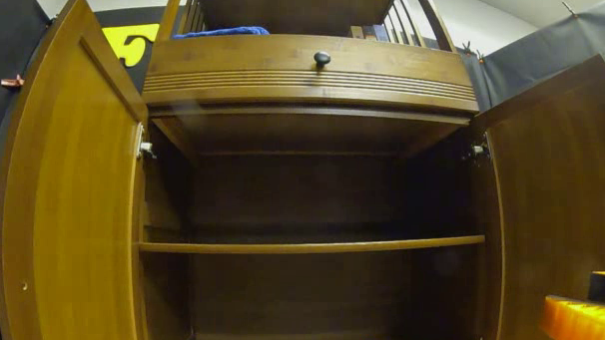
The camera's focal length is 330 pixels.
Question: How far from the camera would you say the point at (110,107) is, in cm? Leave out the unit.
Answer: 30.5

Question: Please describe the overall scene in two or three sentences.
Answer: The image shows a brown wooden cabinet with its two doors standing open, revealing an interior divided by a single visible shelf with nothing evident on it. Above the doors is a closed drawer, and a blue item rests in the open section at the top. Part of an orange object is visible at the lower right edge of the view.

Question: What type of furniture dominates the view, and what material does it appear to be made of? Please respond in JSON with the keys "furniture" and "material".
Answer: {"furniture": "cabinet", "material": "wood"}

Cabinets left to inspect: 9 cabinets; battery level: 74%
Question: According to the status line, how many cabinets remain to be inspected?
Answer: 9 cabinets

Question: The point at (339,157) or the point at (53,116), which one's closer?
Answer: point at (53,116)

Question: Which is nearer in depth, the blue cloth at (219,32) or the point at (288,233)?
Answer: blue cloth at (219,32)

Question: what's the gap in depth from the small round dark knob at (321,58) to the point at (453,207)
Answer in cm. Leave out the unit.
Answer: 7.9

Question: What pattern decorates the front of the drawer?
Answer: The drawer front is decorated with a band of parallel horizontal grooves.

